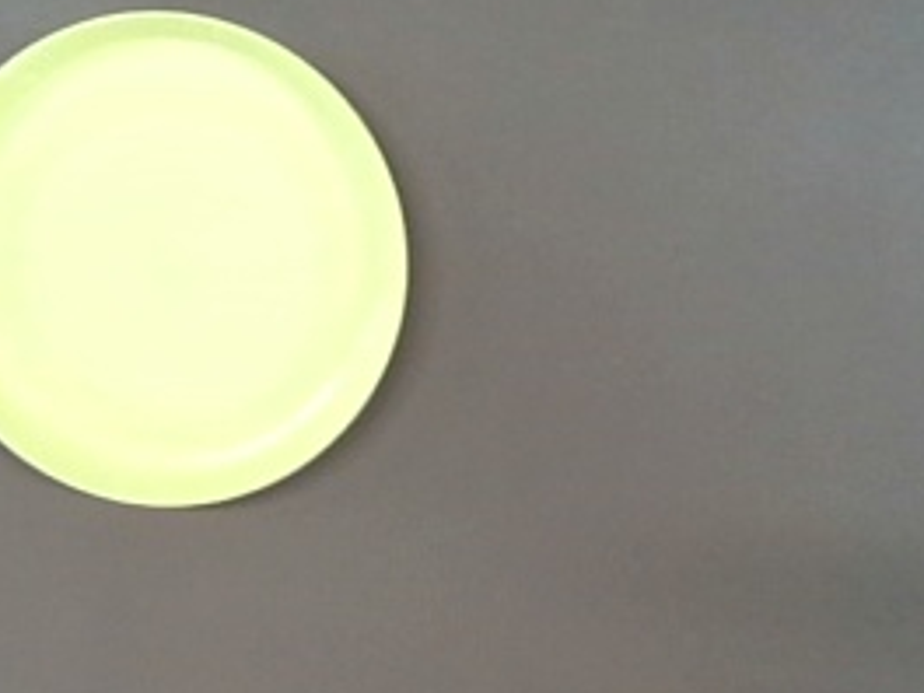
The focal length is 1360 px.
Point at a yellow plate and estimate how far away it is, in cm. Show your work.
Pixel: (162, 257)
Endpoints: (164, 12), (164, 505)
Size in the image = 505 - 12 = 493 px
Real size ≈ 18.7 cm
Depth = focal length * real size / size in the image = 1360 * 18.7 / 493 = 51.6 cm
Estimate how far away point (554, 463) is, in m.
0.539
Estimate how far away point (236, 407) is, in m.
0.535
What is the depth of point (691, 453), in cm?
53.7
